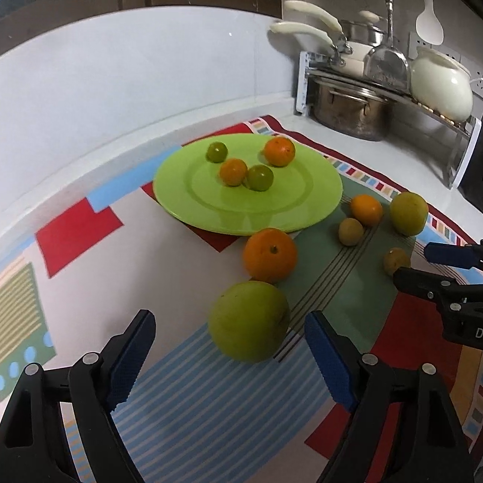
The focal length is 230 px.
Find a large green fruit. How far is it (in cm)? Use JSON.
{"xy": [249, 317], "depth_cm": 11.4}
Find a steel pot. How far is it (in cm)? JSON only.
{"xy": [353, 111], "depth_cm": 34.7}
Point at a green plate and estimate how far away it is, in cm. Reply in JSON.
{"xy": [305, 191], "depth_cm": 24.1}
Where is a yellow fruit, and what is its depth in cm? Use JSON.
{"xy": [408, 208], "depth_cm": 17.9}
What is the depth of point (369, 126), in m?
0.36
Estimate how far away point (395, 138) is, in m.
0.42
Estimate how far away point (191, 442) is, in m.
0.10
